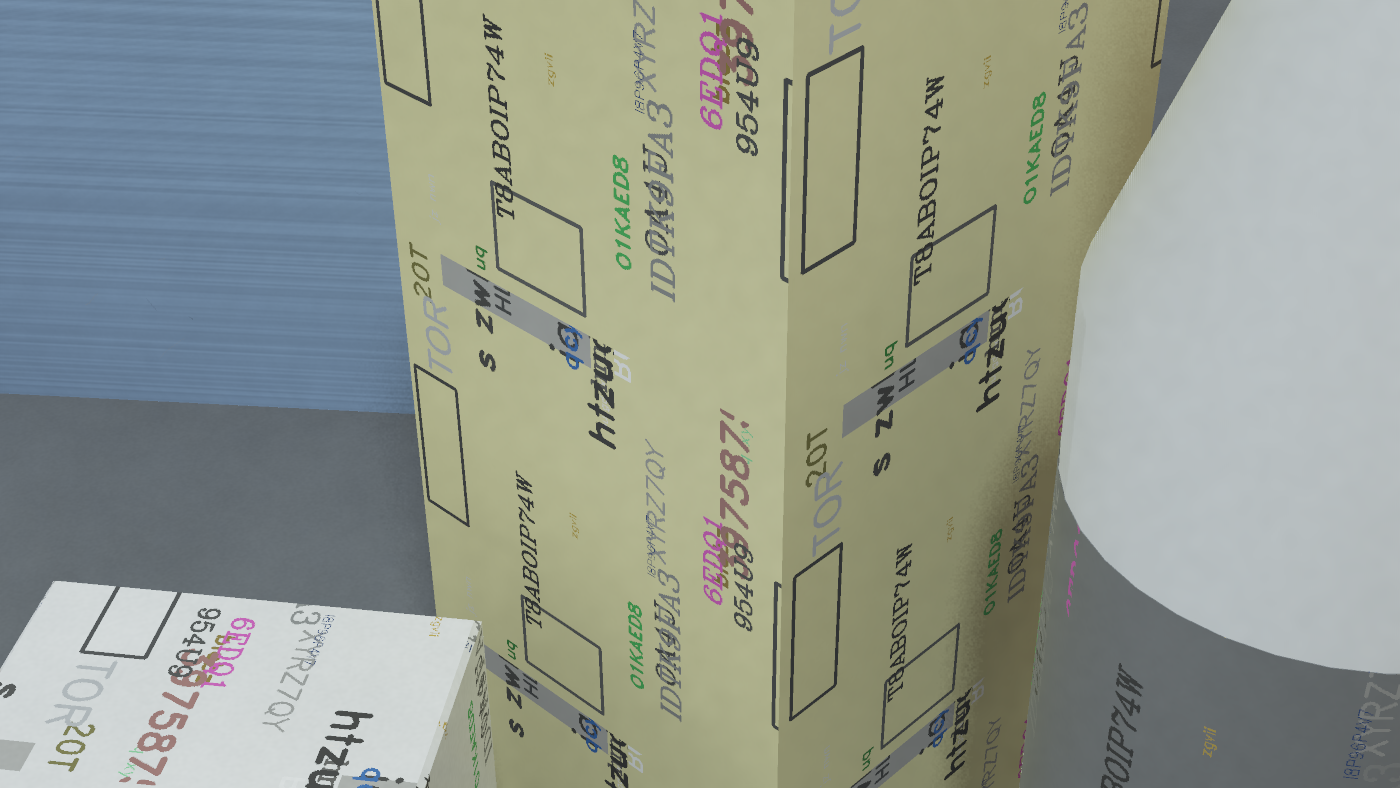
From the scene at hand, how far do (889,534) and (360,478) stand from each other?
178 millimetres

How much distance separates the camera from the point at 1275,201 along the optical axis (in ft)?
0.624

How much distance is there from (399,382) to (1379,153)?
0.903 ft

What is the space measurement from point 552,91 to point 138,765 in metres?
0.095

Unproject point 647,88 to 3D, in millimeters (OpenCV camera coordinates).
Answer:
(-6, -33, 227)

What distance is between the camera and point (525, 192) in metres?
0.252

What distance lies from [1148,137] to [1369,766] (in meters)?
0.094

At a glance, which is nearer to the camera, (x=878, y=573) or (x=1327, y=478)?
(x=1327, y=478)

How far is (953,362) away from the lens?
25.8 cm

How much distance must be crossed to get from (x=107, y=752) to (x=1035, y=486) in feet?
0.416

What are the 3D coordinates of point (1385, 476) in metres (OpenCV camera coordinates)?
(0.062, 0.007, 0.191)

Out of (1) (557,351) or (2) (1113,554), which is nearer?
(2) (1113,554)

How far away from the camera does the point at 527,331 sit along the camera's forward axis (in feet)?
0.867

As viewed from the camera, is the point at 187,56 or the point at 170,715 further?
the point at 187,56

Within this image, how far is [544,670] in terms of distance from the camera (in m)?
0.299

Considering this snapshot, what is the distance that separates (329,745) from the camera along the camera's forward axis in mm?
254

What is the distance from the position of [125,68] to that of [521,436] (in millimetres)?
159

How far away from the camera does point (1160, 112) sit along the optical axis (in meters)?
0.540

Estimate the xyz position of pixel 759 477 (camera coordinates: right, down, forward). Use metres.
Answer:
(0.007, 0.010, 0.243)

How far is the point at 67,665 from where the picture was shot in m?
0.266

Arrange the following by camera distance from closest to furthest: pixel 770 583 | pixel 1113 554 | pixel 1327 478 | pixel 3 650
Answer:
pixel 1327 478 < pixel 1113 554 < pixel 770 583 < pixel 3 650

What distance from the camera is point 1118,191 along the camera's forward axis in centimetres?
27.2

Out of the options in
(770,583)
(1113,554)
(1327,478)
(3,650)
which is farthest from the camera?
(3,650)
